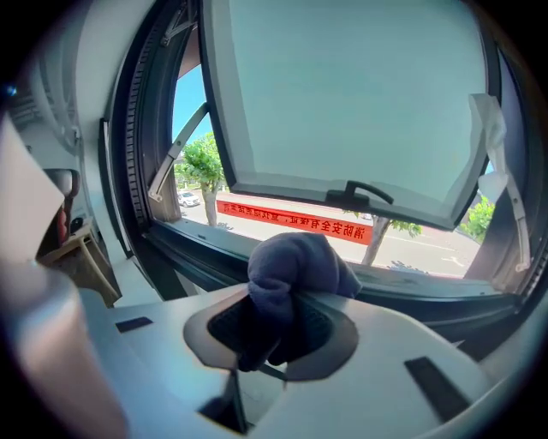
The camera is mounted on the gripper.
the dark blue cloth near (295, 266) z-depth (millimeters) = 88
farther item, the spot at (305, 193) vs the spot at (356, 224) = spot at (356, 224)
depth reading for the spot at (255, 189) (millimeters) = 442
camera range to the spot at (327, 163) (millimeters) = 320
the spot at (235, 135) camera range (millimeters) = 356
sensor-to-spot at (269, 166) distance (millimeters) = 390
